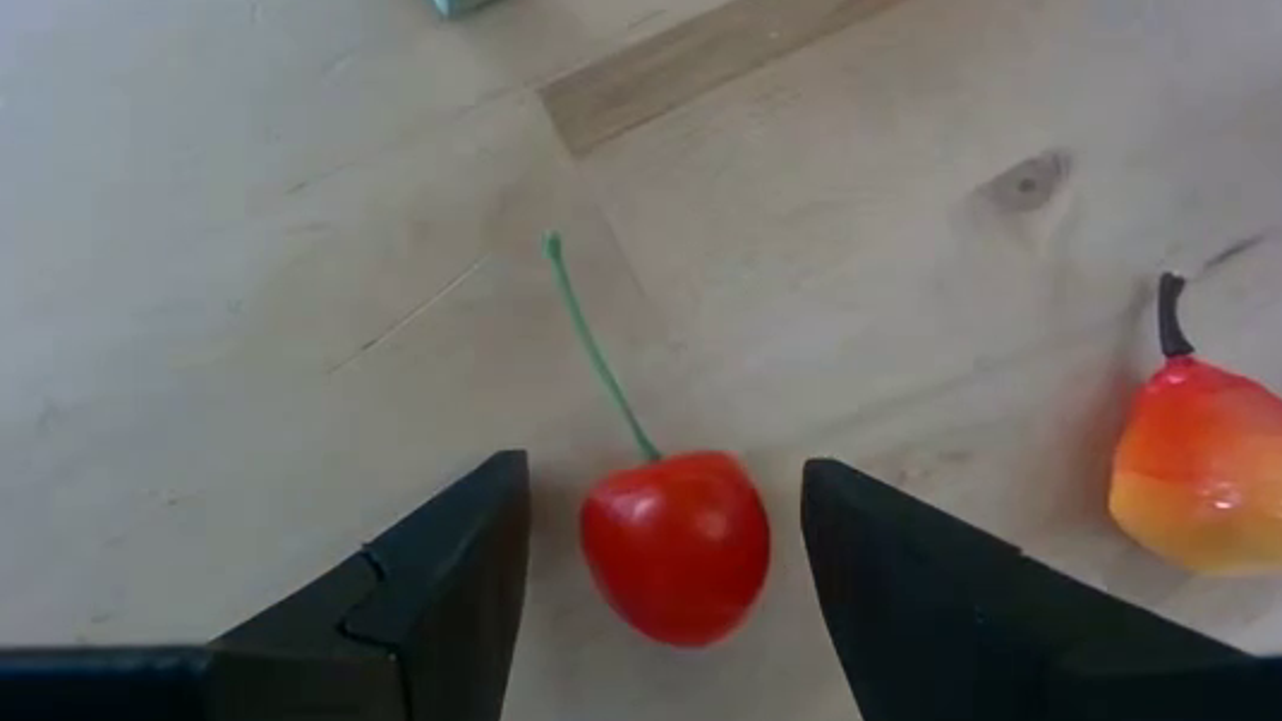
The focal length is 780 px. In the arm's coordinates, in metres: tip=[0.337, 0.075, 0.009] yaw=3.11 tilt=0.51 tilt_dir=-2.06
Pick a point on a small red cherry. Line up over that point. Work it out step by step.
Small red cherry: pixel (676, 542)
Going straight down, the gripper lands at: (668, 487)
Offset right in the image ≈ -0.004 m
Offset up in the image ≈ -0.005 m
Image right, in the arm's axes = (cos(yaw), sin(yaw)) = (cos(3.11), sin(3.11)) = (-1.000, 0.032)
Image up, in the arm's axes = (-sin(yaw), cos(yaw)) = (-0.032, -1.000)
Move = offset right × image right + offset up × image up = -0.004 × (-1.000, 0.032) + (-0.005) × (-0.032, -1.000) = (0.004, 0.005) m
Target = tip + move = (0.337, 0.075) + (0.004, 0.005) = (0.341, 0.080) m
Length of the move = √(0.004² + 0.005²) = 0.006 m
Lined up before moving (within 0.02 m)? 0.006 < 0.02, so yes
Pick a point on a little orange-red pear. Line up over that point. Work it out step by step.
Little orange-red pear: pixel (1230, 470)
Going straight down, the gripper lands at: (668, 487)
Offset right in the image ≈ 0.074 m
Offset up in the image ≈ 0.002 m
Image right, in the arm's axes = (cos(yaw), sin(yaw)) = (cos(3.11), sin(3.11)) = (-1.000, 0.032)
Image up, in the arm's axes = (-sin(yaw), cos(yaw)) = (-0.032, -1.000)
Move = offset right × image right + offset up × image up = 0.074 × (-1.000, 0.032) + 0.002 × (-0.032, -1.000) = (-0.074, 0.000) m
Target = tip + move = (0.337, 0.075) + (-0.074, 0.000) = (0.263, 0.075) m
Length of the move = √((-0.074)² + 0.000²) = 0.074 m
Lined up before moving (within 0.02 m)? 0.074 ≥ 0.02, so no
